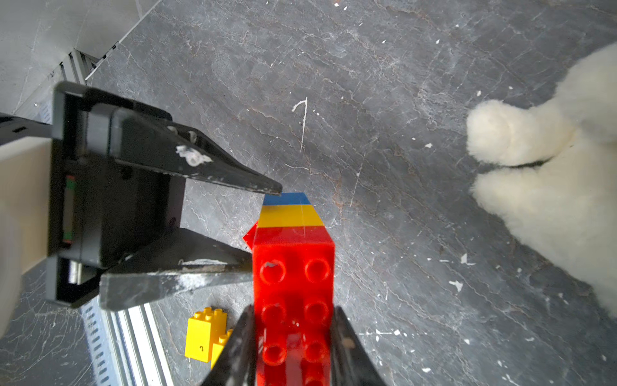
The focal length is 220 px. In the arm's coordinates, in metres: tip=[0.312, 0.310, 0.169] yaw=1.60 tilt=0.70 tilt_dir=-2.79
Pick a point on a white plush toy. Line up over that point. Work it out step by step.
White plush toy: at (553, 201)
Going straight down, the gripper lands at: (298, 316)
Gap right in the picture: about 0.161 m
Gap up in the picture: about 0.056 m
Picture right, in the arm's axes = (cos(yaw), sin(yaw)) = (cos(1.60), sin(1.60)) = (-0.029, 1.000)
Picture up, in the arm's axes = (-sin(yaw), cos(yaw)) = (-1.000, -0.029)
Move = gap right * picture right + gap up * picture up = 0.161 * (-0.029, 1.000) + 0.056 * (-1.000, -0.029) = (-0.061, 0.159) m
Goal = tip + move = (0.312, 0.310) + (-0.061, 0.159) = (0.251, 0.469) m
Distance to move = sqrt((-0.061)^2 + 0.159^2) = 0.170 m
Lined up to begin with (within 0.02 m)? 0.170 >= 0.02, so no
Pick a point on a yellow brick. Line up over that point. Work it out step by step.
Yellow brick: at (206, 327)
Going straight down, the gripper lands at: (298, 316)
Gap right in the picture: about -0.142 m
Gap up in the picture: about -0.061 m
Picture right, in the arm's axes = (cos(yaw), sin(yaw)) = (cos(1.60), sin(1.60)) = (-0.029, 1.000)
Picture up, in the arm's axes = (-sin(yaw), cos(yaw)) = (-1.000, -0.029)
Move = gap right * picture right + gap up * picture up = -0.142 * (-0.029, 1.000) + (-0.061) * (-1.000, -0.029) = (0.065, -0.140) m
Goal = tip + move = (0.312, 0.310) + (0.065, -0.140) = (0.377, 0.170) m
Distance to move = sqrt(0.065^2 + (-0.140)^2) = 0.154 m
Lined up to begin with (within 0.02 m)? 0.154 >= 0.02, so no
